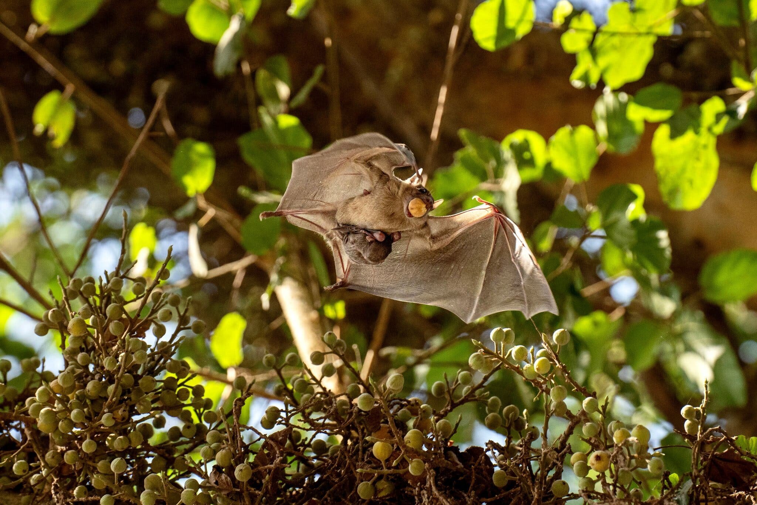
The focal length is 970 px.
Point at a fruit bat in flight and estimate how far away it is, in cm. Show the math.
Pixel: (410, 235)
Opposite edges: (292, 172), (556, 310)
Apparent size = √((556 − 292)² + (310 − 172)²) = 298 px
Physical size ≈ 32.9 cm
Depth = focal length × physical size ÷ apparent size = 970 × 32.9 ÷ 298 = 107.1 cm
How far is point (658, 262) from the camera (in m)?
1.245
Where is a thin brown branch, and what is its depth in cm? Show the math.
Pixel: (121, 177)
Opposite edges: (73, 274), (165, 89)
Apparent size = √((165 − 73)² + (274 − 89)²) = 207 px
Physical size ≈ 25.4 cm
Depth = focal length × physical size ÷ apparent size = 970 × 25.4 ÷ 207 = 119.0 cm
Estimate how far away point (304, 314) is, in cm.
140.7
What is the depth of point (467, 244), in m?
1.114
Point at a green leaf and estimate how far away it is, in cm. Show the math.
Pixel: (688, 154)
Opposite edges: (676, 209), (708, 100)
Apparent size = √((708 − 676)² + (209 − 100)²) = 114 px
Physical size ≈ 14.9 cm
Depth = focal length × physical size ÷ apparent size = 970 × 14.9 ÷ 114 = 126.8 cm
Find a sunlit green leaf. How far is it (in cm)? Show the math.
Pixel: (275, 148)
Opposite edges: (260, 173), (294, 117)
Apparent size = √((294 − 260)² + (173 − 117)²) = 66 px
Physical size ≈ 9.4 cm
Depth = focal length × physical size ÷ apparent size = 970 × 9.4 ÷ 66 = 138.2 cm
